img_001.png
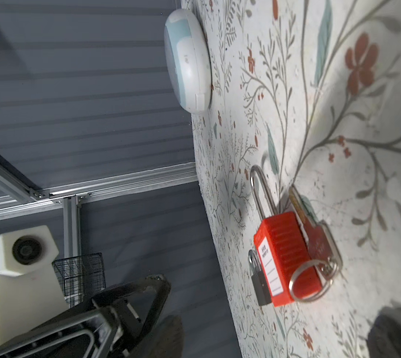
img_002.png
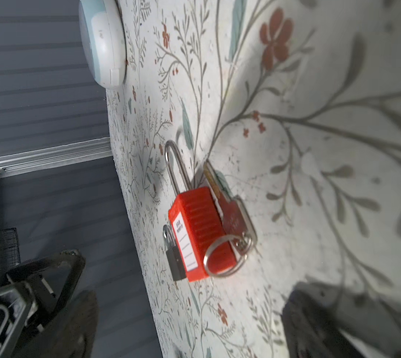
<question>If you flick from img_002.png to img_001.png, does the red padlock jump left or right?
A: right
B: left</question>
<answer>A: right</answer>
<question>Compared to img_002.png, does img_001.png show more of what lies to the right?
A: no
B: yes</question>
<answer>A: no</answer>
